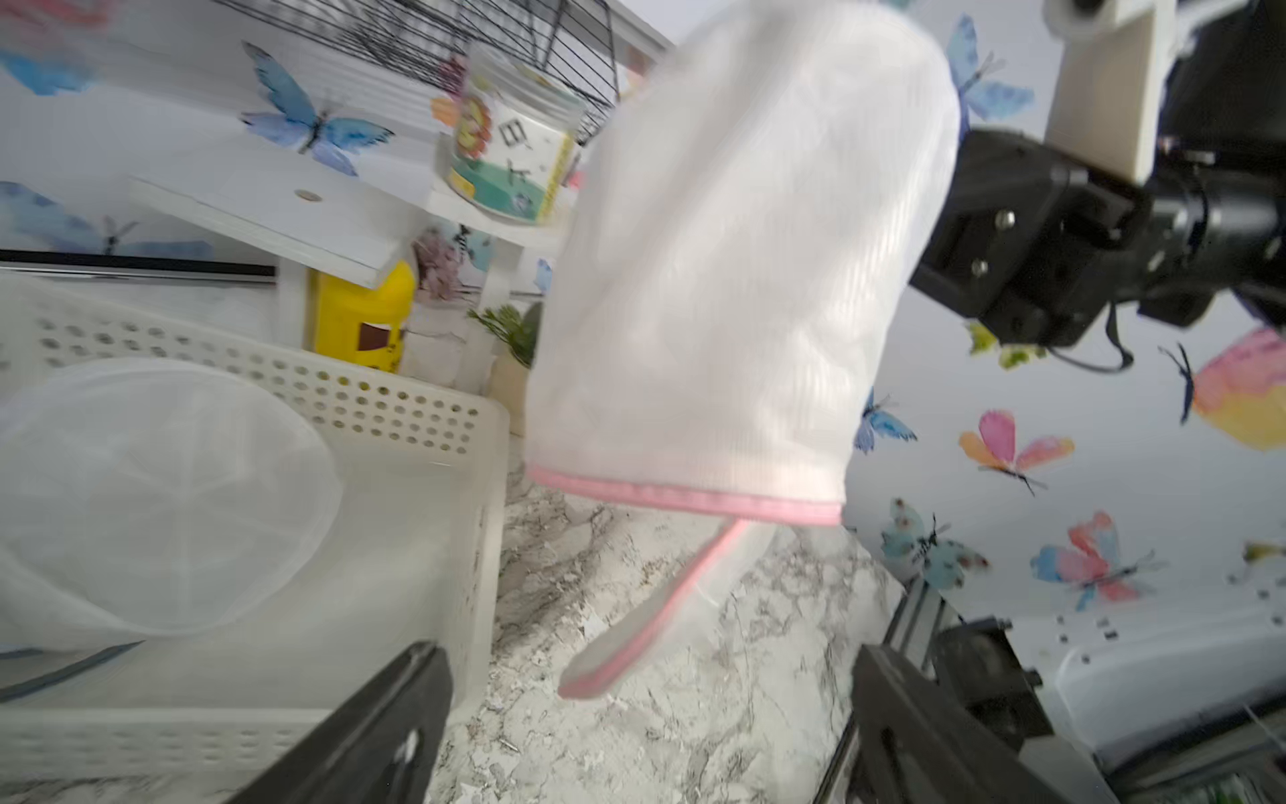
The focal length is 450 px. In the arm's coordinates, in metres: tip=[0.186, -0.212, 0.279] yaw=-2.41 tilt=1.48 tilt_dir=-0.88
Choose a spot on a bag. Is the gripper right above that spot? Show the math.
Bag: at (731, 277)
Where the gripper would land: below the image
Offset right in the image ≈ -0.002 m
Offset up in the image ≈ 0.078 m
Image right, in the arm's axes = (cos(yaw), sin(yaw)) = (cos(-2.41), sin(-2.41)) = (-0.744, -0.668)
Image up, in the arm's axes = (-sin(yaw), cos(yaw)) = (0.668, -0.744)
Move = offset right * image right + offset up * image up = -0.002 * (-0.744, -0.668) + 0.078 * (0.668, -0.744) = (0.054, -0.057) m
Target = tip + move = (0.186, -0.212) + (0.054, -0.057) = (0.240, -0.269) m
Distance to move = sqrt(0.054^2 + (-0.057)^2) = 0.079 m
Lined up (within 0.02 m)? 0.079 >= 0.02, so no
